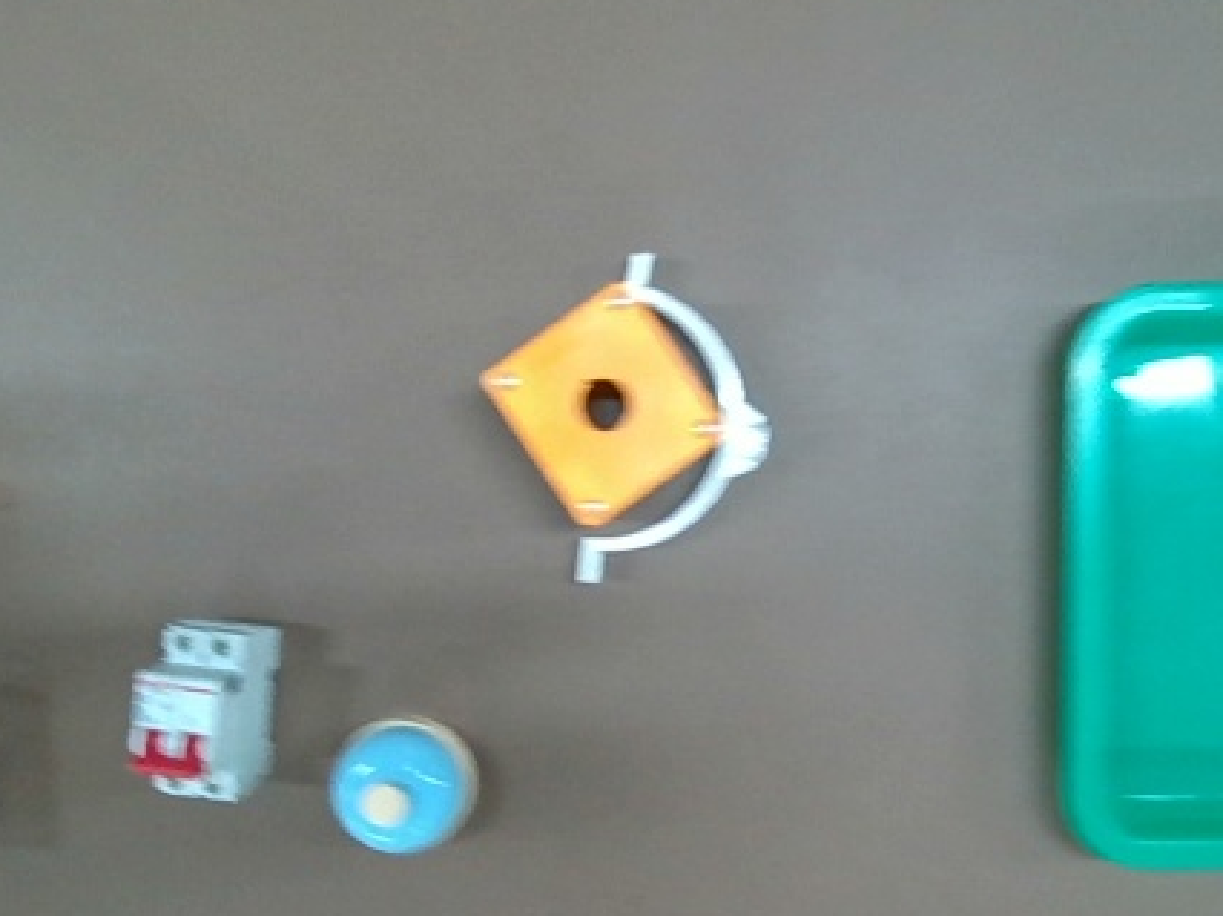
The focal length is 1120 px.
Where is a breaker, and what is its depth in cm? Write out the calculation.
Position in the image: (202, 704)
Opposite edges: (196, 795), (210, 621)
Span in the image = sqrt((210 - 196)^2 + (795 - 621)^2) = 175 px
True span ≈ 7.7 cm
Distance from the camera = focal length * true span / span in the image = 1120 * 7.7 / 175 = 49.3 cm
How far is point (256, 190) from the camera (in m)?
0.520
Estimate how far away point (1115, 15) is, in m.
0.499
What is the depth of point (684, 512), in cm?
51.0
